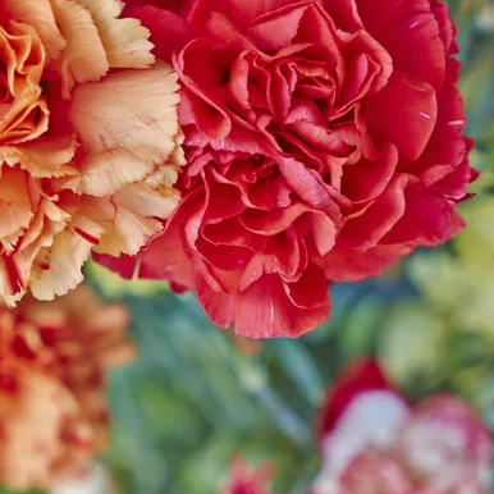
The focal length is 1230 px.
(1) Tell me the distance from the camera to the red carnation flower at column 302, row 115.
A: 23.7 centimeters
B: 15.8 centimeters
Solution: B: 15.8 centimeters
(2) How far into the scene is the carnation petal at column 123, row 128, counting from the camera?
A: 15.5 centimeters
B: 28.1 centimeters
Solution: A: 15.5 centimeters
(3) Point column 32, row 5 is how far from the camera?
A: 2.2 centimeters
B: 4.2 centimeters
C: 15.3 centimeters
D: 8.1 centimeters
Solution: C: 15.3 centimeters
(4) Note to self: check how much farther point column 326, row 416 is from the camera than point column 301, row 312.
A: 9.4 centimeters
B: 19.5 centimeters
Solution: A: 9.4 centimeters
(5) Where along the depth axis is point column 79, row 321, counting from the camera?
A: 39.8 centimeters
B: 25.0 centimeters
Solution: B: 25.0 centimeters
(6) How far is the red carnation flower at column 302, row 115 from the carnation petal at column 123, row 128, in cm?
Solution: 2.3 centimeters
